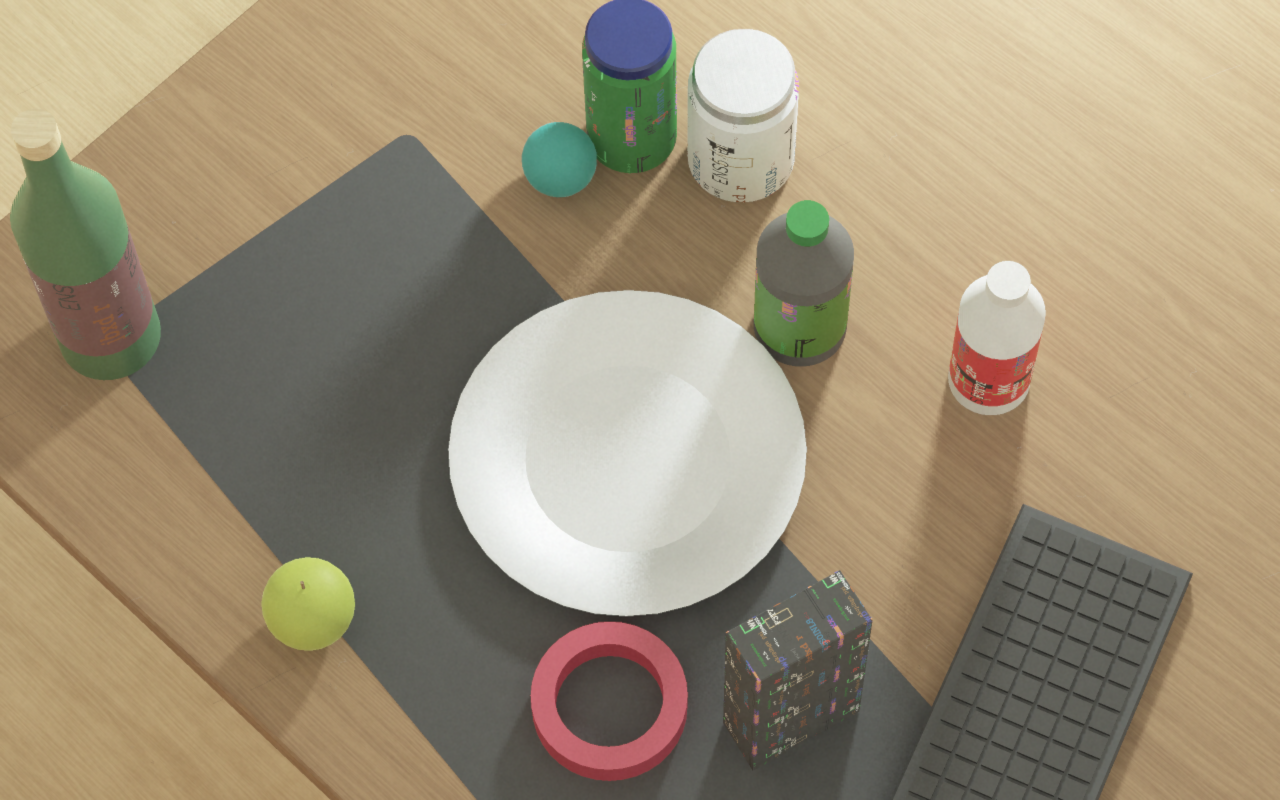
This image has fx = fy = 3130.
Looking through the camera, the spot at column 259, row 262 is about 2.4 meters away.
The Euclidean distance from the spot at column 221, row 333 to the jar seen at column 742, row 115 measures 0.4 meters.
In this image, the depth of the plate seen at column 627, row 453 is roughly 2.3 meters.
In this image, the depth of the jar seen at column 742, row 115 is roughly 2.3 meters.
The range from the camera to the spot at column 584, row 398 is 2.3 meters.
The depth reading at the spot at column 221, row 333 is 2.3 meters.
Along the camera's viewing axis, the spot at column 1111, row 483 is 2.3 meters out.
